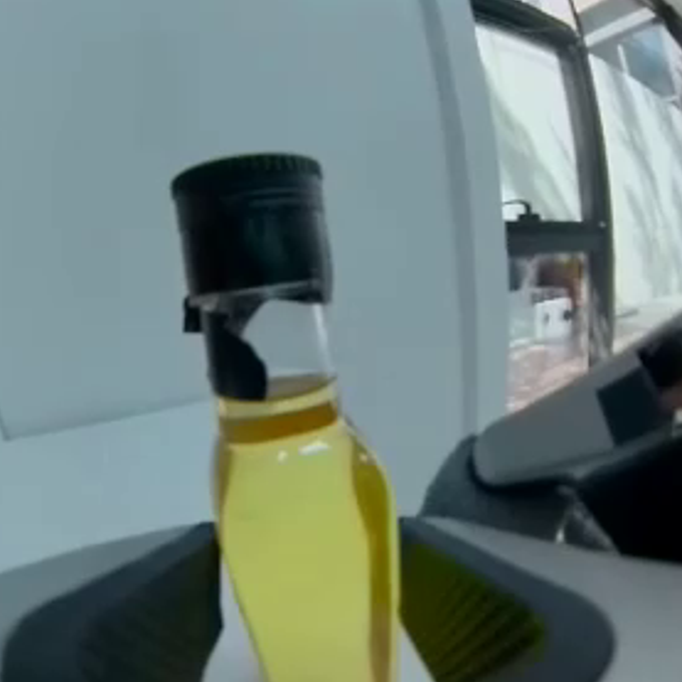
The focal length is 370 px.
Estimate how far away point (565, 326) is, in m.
1.25
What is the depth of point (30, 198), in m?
0.45
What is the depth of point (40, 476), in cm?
35.9
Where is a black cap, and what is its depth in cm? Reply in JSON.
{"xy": [254, 227], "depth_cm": 8.0}
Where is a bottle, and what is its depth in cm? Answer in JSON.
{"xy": [304, 498], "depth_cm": 9.5}
